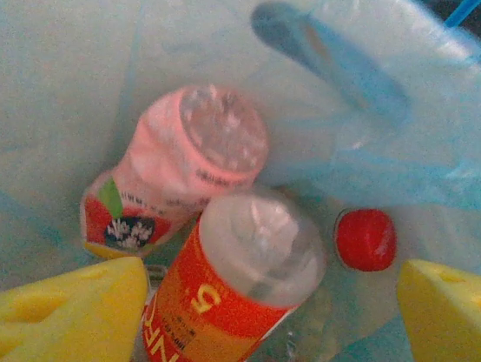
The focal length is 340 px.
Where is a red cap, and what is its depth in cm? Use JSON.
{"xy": [366, 237], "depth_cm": 15.8}
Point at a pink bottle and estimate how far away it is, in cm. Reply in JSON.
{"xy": [188, 162], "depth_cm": 15.9}
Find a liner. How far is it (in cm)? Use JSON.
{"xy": [405, 162], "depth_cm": 13.2}
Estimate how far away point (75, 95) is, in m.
0.172
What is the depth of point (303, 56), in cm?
16.6
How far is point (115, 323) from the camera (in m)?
0.077
